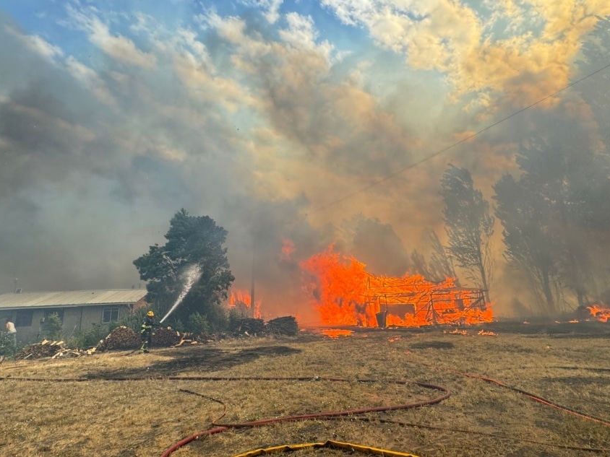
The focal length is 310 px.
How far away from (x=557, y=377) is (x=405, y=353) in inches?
264

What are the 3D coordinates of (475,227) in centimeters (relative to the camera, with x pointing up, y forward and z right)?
(16, 4404, 2487)

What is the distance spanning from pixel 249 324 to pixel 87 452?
24133mm

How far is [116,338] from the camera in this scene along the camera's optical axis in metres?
23.1

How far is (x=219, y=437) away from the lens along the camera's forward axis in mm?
6245

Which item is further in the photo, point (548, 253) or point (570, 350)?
point (548, 253)

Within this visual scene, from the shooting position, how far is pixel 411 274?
4323 centimetres

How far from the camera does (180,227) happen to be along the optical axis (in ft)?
116

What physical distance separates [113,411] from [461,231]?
46.1 meters

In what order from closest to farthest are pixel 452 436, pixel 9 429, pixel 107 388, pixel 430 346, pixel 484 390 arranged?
pixel 452 436, pixel 9 429, pixel 484 390, pixel 107 388, pixel 430 346

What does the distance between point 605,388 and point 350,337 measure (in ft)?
54.4

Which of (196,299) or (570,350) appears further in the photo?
(196,299)

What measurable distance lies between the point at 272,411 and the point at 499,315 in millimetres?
46149

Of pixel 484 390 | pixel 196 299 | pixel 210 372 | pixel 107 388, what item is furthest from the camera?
pixel 196 299

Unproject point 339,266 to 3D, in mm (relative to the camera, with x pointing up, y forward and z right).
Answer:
(-5174, 42406, 4841)

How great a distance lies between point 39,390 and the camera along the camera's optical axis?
1100 cm

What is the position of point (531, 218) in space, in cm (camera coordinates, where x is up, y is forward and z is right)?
(128, 3924, 2978)

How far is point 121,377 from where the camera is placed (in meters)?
12.5

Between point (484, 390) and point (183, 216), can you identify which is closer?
point (484, 390)

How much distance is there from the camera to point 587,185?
34.0 meters

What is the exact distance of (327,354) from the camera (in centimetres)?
1579

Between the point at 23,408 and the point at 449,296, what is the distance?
37.2 m

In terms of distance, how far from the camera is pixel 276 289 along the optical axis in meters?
50.1
